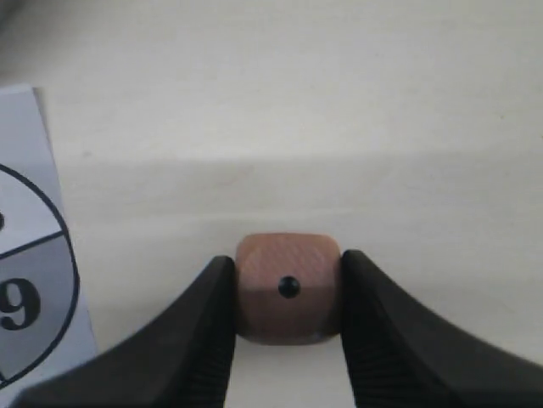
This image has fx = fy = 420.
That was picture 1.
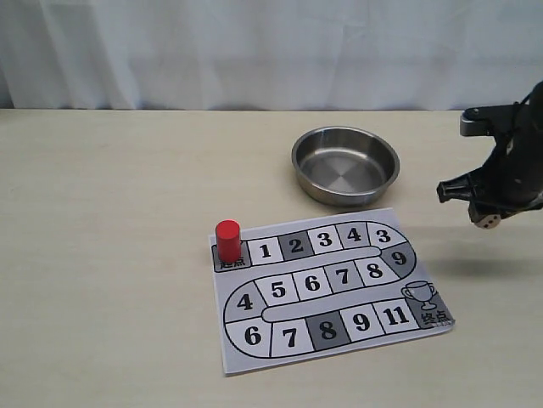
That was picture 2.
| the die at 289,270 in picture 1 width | 1.1 inches |
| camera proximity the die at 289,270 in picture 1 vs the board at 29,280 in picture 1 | The die |
